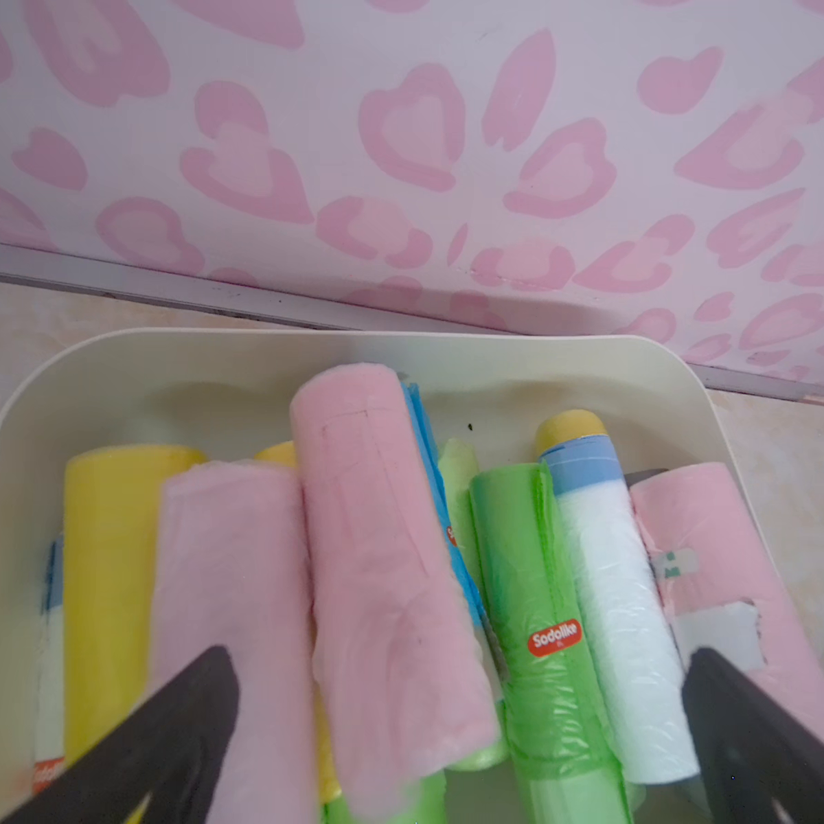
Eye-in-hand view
<question>Which way, left or right, should you tell someone standing behind the camera and facing the same way to turn so the storage box at (196, 387) is straight ahead?
a. right b. left</question>
<answer>b. left</answer>
<question>To bring the paler green roll at (558, 736) toward the pink trash-bag roll at (233, 551), should the gripper drag it rightward in the image?
a. yes b. no</question>
<answer>b. no</answer>
<question>If you spun the picture half a turn, which of the pink trash-bag roll at (233, 551) or the paler green roll at (558, 736) would sit higher in the frame?
a. the paler green roll b. the pink trash-bag roll</question>
<answer>a. the paler green roll</answer>
<question>Panning which way, left or right, would carry the storage box at (196, 387) out of view before it ever reaches the centre?
a. left b. right</question>
<answer>b. right</answer>
<question>Scanning the photo from top to bottom, which of the pink trash-bag roll at (233, 551) or the paler green roll at (558, 736) would you reach first?
a. the paler green roll b. the pink trash-bag roll</question>
<answer>b. the pink trash-bag roll</answer>
<question>If the robot's rightward approach in the camera view was meant to end in line with the pink trash-bag roll at (233, 551), which error did it make, stopped short or overshot?
a. overshot b. stopped short</question>
<answer>a. overshot</answer>
